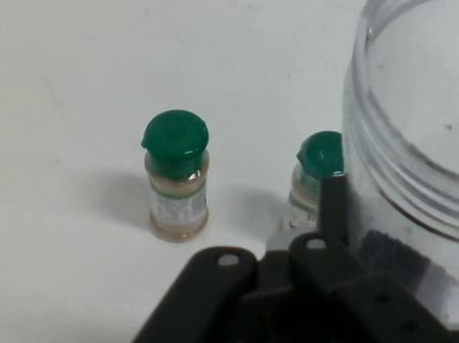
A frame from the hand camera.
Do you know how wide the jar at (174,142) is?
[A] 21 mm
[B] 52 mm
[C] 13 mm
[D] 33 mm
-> D
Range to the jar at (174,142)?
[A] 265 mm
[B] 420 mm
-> B
